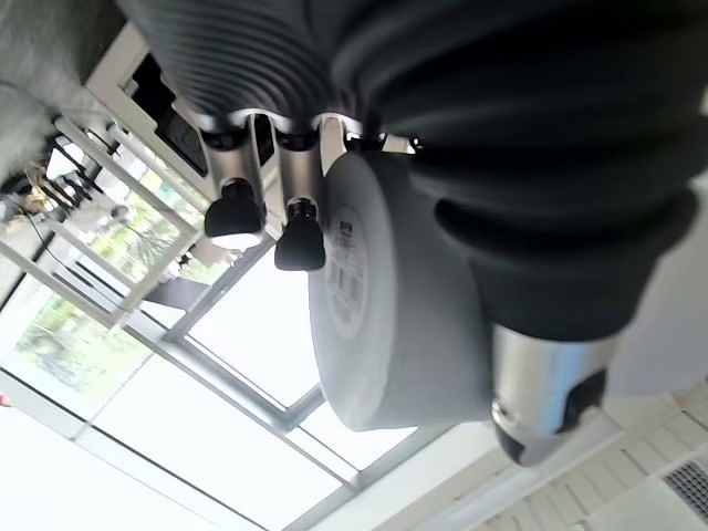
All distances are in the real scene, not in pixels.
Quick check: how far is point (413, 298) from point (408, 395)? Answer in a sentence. The real-world distance between point (413, 298) and point (408, 395) is approximately 25 mm.
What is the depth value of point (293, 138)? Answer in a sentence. Relative to the camera, point (293, 138) sits at a depth of 110 mm.
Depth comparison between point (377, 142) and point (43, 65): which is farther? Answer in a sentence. Comparing point (377, 142) with point (43, 65), the object at greater depth is point (43, 65).
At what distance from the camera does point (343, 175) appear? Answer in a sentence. From where the picture was taken, point (343, 175) is about 106 mm away.
